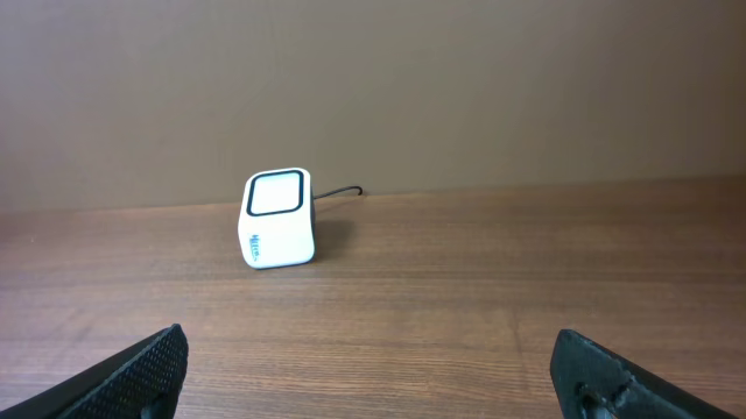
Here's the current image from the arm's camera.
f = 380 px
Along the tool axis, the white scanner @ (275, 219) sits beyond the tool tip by 33.5 cm.
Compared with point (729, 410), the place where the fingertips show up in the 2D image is higher.
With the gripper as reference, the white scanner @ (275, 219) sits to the left.
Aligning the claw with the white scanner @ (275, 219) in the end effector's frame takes 11.5 cm left and 12.9 cm down.
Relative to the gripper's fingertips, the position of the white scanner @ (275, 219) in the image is higher.
